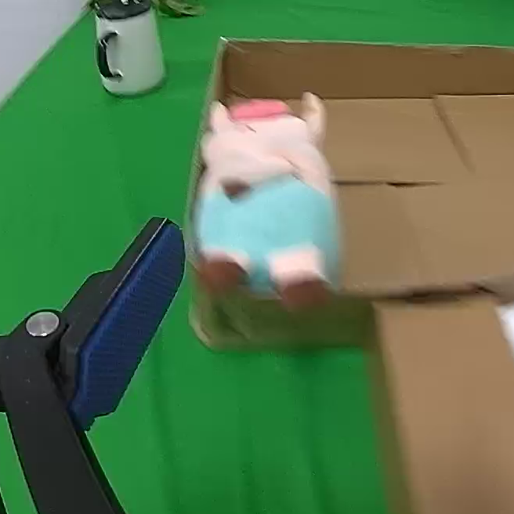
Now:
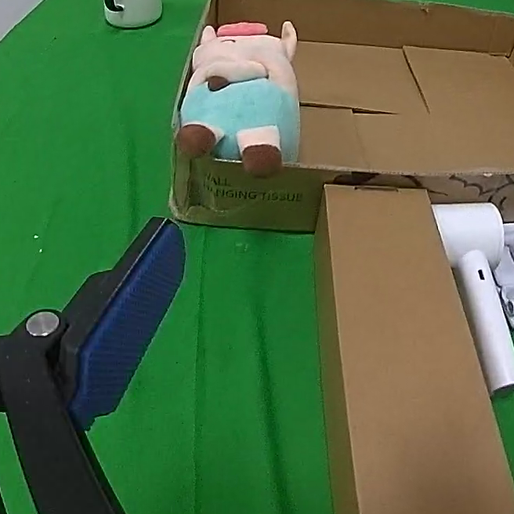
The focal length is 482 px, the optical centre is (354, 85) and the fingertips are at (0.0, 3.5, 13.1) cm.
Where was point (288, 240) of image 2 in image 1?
[337, 361]
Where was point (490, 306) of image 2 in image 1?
out of view
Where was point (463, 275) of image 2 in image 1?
out of view
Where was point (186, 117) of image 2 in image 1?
[206, 238]
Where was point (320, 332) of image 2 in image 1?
[383, 466]
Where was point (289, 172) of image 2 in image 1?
[335, 301]
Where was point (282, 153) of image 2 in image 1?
[326, 280]
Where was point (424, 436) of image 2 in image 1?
out of view
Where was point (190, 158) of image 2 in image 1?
[216, 292]
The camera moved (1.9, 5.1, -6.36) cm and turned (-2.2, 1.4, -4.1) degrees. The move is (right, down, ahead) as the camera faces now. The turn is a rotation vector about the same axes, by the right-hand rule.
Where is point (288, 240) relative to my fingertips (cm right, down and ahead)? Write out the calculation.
Same point in image 1: (337, 361)
Lens distortion: too large to triangulate
Depth ~ 36.1 cm
Right of the camera ~ -5.1 cm
Down from the camera ~ 12.1 cm
Offset = (right, down, depth) - fingertips = (-5.1, 12.1, 36.1) - (0.0, 3.5, 13.1) = (-5.1, 8.6, 23.0) cm
Between the fingers? no
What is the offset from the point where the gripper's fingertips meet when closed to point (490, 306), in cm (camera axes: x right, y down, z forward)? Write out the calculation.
Same point in image 1: out of view, so can't triangulate
Depth ~ 28.9 cm
Right of the camera ~ 9.1 cm
Down from the camera ~ 14.8 cm
Offset = (right, down, depth) - fingertips = (9.1, 14.8, 28.9) - (0.0, 3.5, 13.1) = (9.1, 11.3, 15.8) cm
Between the fingers? no
